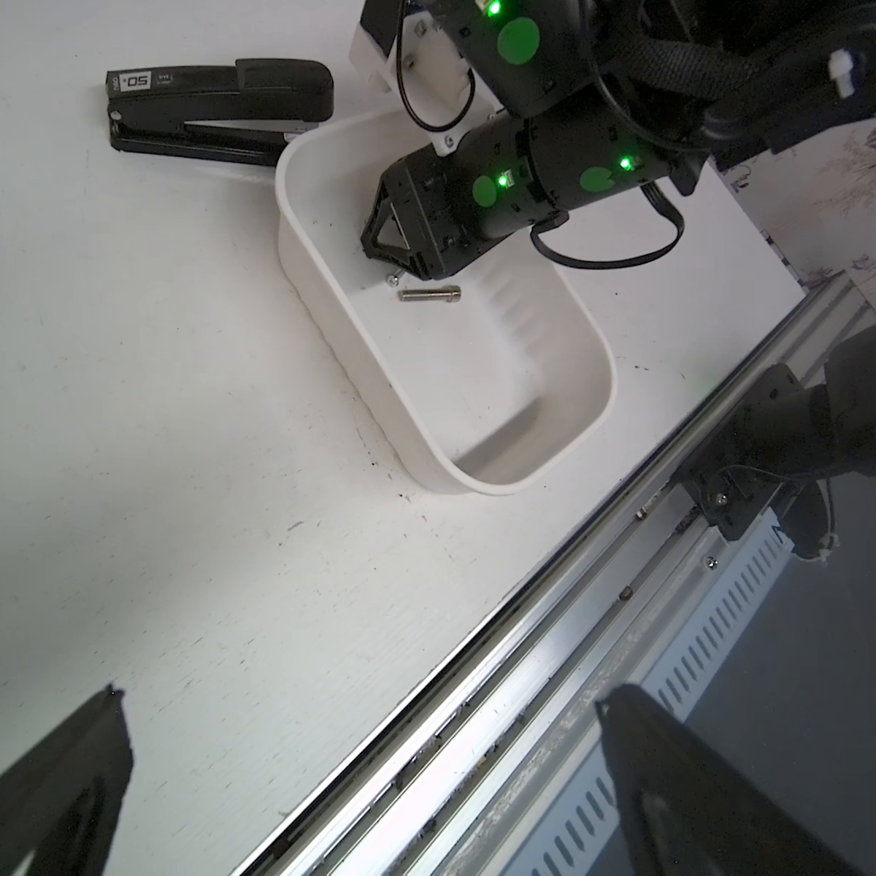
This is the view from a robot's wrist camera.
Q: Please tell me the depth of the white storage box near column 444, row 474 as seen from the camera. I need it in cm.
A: About 28.8 cm
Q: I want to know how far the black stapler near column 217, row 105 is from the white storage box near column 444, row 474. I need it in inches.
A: About 10.6 in
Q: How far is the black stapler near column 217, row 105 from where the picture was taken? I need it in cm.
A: About 32.3 cm
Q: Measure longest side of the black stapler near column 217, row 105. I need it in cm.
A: About 14.7 cm
